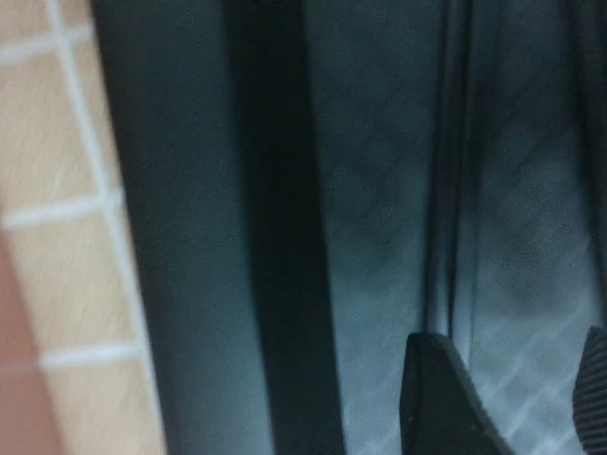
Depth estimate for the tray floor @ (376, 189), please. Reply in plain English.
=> In this image, the depth of the tray floor @ (376, 189) is roughly 140 millimetres.
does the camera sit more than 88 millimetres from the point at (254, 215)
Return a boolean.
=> True
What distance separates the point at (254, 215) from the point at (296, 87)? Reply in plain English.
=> In the real scene, the point at (254, 215) and the point at (296, 87) are separated by 34 millimetres, point to point.
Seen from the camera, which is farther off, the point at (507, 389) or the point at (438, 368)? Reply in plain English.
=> From the camera's viewpoint, the farther of the point at (507, 389) and the point at (438, 368) is the point at (507, 389).
